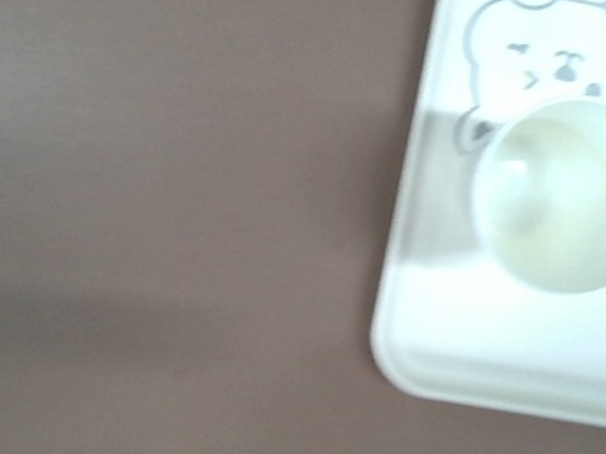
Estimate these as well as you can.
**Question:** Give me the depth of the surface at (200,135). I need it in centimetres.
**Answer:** 33.8cm

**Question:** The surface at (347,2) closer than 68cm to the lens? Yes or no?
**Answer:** yes

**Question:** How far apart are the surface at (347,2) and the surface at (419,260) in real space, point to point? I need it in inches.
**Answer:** 5.1in

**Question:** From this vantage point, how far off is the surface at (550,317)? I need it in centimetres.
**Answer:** 34.2cm

